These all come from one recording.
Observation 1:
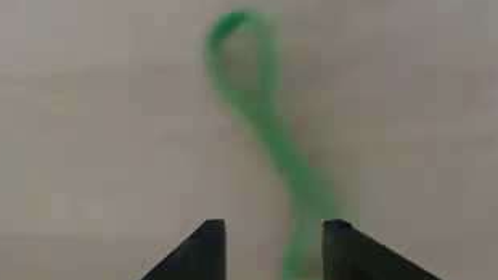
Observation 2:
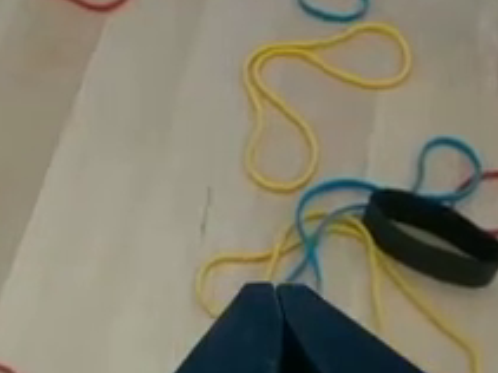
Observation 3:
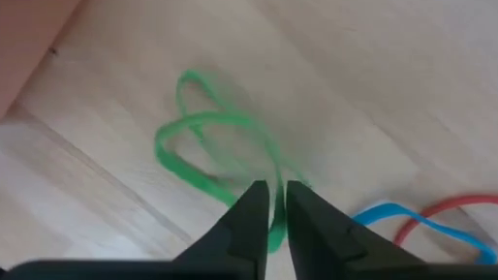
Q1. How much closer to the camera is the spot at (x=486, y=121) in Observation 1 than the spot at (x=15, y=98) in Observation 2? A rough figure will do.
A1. 0.23m.

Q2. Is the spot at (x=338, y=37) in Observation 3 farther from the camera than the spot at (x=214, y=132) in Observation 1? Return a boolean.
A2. False

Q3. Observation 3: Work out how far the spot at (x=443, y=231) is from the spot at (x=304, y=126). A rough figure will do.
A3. About 0.07m.

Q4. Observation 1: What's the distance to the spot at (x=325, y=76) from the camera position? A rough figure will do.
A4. About 0.13m.

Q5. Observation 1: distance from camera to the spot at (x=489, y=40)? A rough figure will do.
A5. About 0.13m.

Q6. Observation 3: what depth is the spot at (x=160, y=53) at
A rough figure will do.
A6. About 0.12m.

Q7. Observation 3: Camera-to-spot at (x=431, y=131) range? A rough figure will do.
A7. About 0.12m.

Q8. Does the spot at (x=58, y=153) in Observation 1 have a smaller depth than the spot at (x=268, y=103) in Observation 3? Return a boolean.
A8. False

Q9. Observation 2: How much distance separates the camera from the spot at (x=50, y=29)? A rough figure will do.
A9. About 0.39m.

